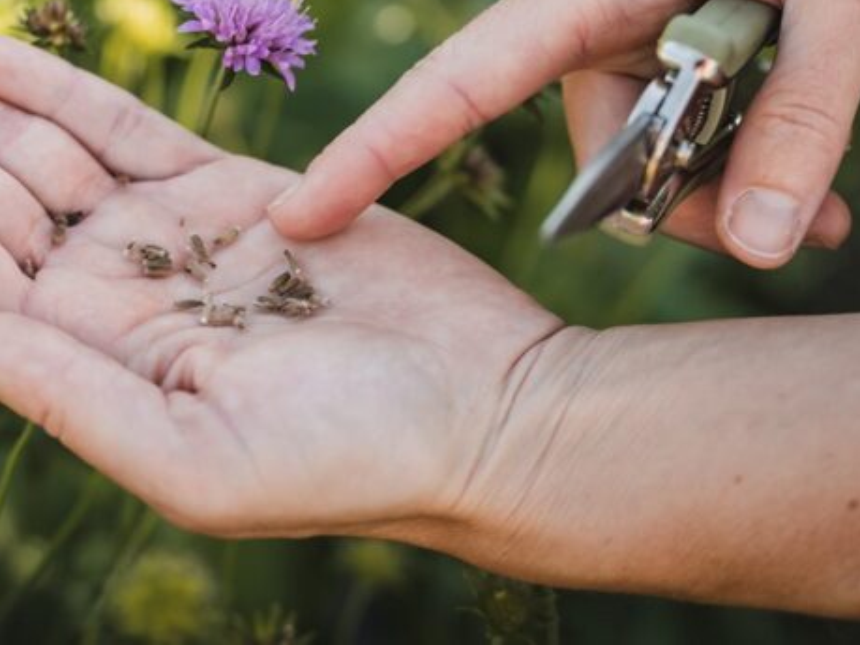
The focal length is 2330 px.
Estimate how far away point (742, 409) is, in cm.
46.6
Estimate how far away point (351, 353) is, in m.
0.476
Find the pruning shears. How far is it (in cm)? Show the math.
Position in the image: (671, 122)
Opposite edges: (551, 240), (759, 2)
Size in the image = √((759 − 551)² + (240 − 2)²) = 316 px
Physical size ≈ 6.5 cm
Depth = focal length × physical size ÷ size in the image = 2330 × 6.5 ÷ 316 = 47.9 cm
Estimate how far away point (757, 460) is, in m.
0.459
